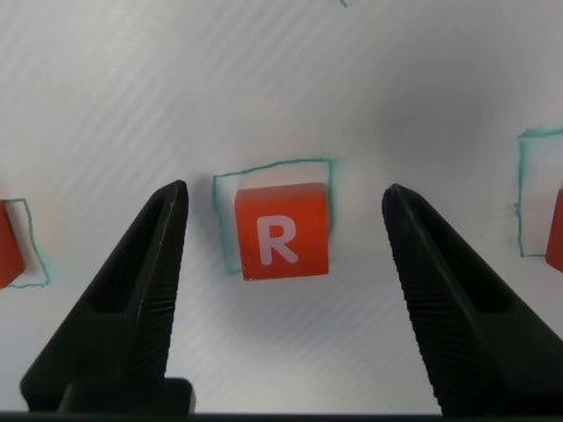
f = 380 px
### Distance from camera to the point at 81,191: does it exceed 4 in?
Yes

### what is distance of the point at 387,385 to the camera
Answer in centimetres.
Around 16.9 cm

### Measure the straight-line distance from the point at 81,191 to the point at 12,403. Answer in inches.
Around 4.4 in

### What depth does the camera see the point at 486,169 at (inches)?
Around 5.5 in

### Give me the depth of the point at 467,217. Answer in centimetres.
Around 14.4 cm

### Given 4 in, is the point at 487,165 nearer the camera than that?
No

